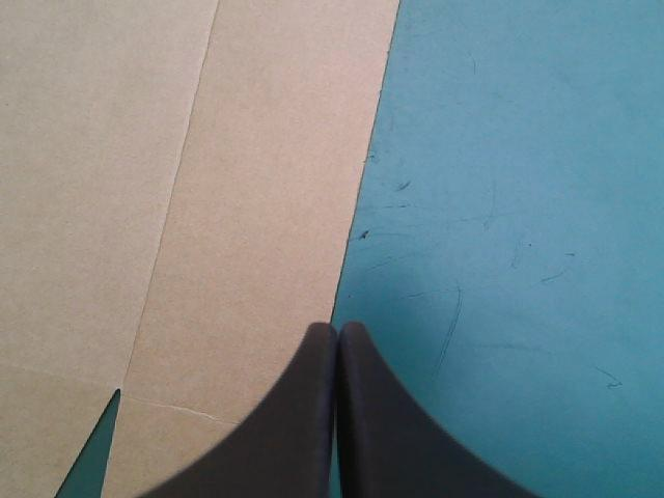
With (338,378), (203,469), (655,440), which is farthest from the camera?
(655,440)

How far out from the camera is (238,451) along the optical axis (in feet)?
0.227

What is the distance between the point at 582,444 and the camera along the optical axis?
246 mm

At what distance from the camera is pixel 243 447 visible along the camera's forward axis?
7.0 centimetres

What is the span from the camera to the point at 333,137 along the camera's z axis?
0.889ft

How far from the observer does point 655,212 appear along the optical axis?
10.01 inches

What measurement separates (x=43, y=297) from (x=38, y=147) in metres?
0.081

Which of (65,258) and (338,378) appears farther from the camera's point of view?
(65,258)

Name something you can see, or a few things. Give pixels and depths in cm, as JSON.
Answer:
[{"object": "box", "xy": [208, 156], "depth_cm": 27.5}]

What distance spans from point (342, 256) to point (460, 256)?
0.195 feet

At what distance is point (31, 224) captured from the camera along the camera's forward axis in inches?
10.98

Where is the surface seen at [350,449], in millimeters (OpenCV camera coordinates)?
(3, 36, 83)

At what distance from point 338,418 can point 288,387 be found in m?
0.021

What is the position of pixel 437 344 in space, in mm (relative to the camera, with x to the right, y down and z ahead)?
(53, 60, 256)

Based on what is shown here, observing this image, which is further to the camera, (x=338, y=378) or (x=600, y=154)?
(x=600, y=154)

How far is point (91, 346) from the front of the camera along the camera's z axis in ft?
0.883

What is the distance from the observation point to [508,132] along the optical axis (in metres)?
0.264

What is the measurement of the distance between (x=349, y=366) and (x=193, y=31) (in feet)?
0.795
